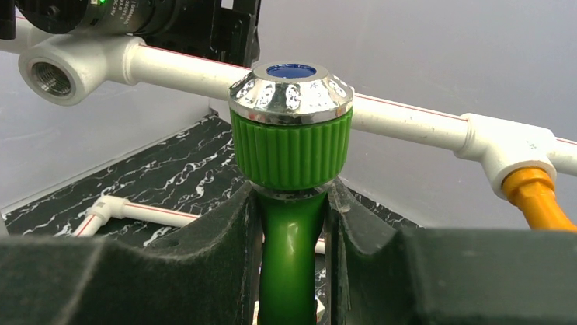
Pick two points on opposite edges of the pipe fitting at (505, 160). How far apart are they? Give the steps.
Physical size ≈ 5.4 cm
Edge pixels: (499, 196), (513, 121)
Size in pixels = √((513 - 499)² + (196 - 121)²) = 76 px
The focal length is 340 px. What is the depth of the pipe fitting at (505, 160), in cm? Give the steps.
Depth = focal length · physical size / size in pixels = 340 · 5.4 / 76 = 24.2 cm
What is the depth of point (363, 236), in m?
0.079
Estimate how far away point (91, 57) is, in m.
0.207
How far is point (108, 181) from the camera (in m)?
0.633
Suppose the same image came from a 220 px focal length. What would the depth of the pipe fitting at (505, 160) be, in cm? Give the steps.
Depth = focal length · physical size / size in pixels = 220 · 5.4 / 76 = 15.6 cm
